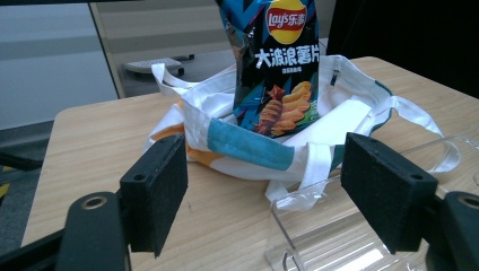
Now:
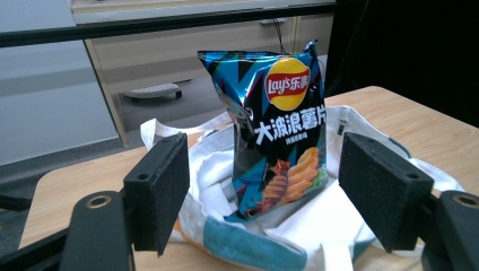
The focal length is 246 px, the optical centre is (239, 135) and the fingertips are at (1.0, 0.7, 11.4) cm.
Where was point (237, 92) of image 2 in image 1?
[241, 20]
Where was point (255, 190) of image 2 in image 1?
[253, 113]
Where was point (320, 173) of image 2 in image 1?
[311, 107]
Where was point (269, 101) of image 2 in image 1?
[269, 32]
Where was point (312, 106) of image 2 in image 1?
[307, 44]
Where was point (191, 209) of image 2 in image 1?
[197, 120]
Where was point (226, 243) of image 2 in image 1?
[227, 140]
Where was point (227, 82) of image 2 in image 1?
[233, 11]
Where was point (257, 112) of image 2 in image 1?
[257, 39]
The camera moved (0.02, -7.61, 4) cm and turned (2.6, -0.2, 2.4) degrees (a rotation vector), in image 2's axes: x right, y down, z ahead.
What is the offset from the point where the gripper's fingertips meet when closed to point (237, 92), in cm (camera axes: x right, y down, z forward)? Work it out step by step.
In image 1: (241, 20)
Lens distortion: small
Corrected for the turn = (241, 20) rotated by (-2.6, 0.2, -2.4) degrees = (237, 33)
Disparity in y = 33 - 92 = -59 px
Pixels from centre = 33 - 135 = -102 px
Depth = (focal length · move down - pixels from centre · move ahead) / disparity = (246 · (-7.61) - (-102) · 4) / (-59) = (-1872.06 - (-408)) / (-59) = -1464.06 / (-59) = 24.8 cm
Right of the camera = (x - centre x) · depth / focal length = (237 - 239) · 24.8 / 246 = -0.2 cm
Down from the camera = (y - centre y) · depth / focal length = (92 - 135) · 24.8 / 246 = -4.3 cm
From the fingertips = (right, down, depth) - fingertips = (-0.2, -4.3, 24.8) - (1.0, 0.7, 11.4) = (-1.2, -5.0, 13.4) cm
If I closed now, would that point be between the fingertips? no
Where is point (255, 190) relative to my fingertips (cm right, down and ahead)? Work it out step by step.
In image 1: (253, 113)
Lens distortion: small
Corrected for the turn = (253, 113) rotated by (-2.6, 0.2, -2.4) degrees = (253, 124)
Disparity in y = 124 - 190 = -66 px
Pixels from centre = 124 - 135 = -11 px
Depth = (focal length · move down - pixels from centre · move ahead) / disparity = (246 · (-7.61) - (-11) · 4) / (-66) = (-1872.06 - (-44)) / (-66) = -1828.06 / (-66) = 27.7 cm
Right of the camera = (x - centre x) · depth / focal length = (255 - 239) · 27.7 / 246 = 1.8 cm
Down from the camera = (y - centre y) · depth / focal length = (190 - 135) · 27.7 / 246 = 6.2 cm
From the fingertips = (right, down, depth) - fingertips = (1.8, 6.2, 27.7) - (1.0, 0.7, 11.4) = (0.8, 5.5, 16.3) cm
If I closed now, would that point be between the fingertips? no
